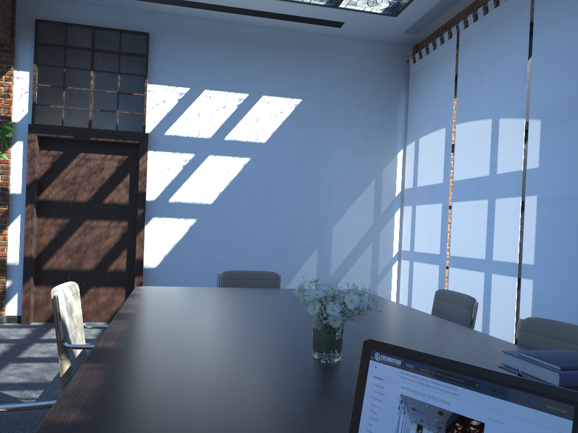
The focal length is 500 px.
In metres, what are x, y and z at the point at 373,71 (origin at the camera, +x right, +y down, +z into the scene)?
(1.19, -2.33, 7.06)

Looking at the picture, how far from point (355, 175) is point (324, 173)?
0.46 metres

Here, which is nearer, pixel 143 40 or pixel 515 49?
pixel 515 49

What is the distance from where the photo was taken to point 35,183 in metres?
6.09

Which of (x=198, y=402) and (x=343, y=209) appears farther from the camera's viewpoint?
(x=343, y=209)

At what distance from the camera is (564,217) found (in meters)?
4.14

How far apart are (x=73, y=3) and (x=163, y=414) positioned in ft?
21.0

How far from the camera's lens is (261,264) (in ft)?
22.2

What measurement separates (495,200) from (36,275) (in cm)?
541

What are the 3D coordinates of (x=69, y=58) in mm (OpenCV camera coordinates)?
(-2697, -2193, 6152)

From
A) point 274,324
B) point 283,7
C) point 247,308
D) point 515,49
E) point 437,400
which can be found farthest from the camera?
point 283,7

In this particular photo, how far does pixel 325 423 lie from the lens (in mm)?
1237

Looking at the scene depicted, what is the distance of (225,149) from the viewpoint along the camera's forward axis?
6.63 metres

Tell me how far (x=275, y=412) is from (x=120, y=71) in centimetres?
596

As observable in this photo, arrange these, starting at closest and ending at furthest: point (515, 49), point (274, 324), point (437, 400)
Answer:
point (437, 400) → point (274, 324) → point (515, 49)

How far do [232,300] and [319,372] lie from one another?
166 centimetres

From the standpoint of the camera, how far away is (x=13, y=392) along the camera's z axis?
3.68m

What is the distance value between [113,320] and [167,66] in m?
4.85

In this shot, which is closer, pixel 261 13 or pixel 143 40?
pixel 143 40

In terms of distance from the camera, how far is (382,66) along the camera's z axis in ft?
23.3

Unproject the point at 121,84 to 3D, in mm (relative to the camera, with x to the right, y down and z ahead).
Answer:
(-2111, -1908, 6288)

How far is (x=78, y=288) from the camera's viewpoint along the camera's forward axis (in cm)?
303

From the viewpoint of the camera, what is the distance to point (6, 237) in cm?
603
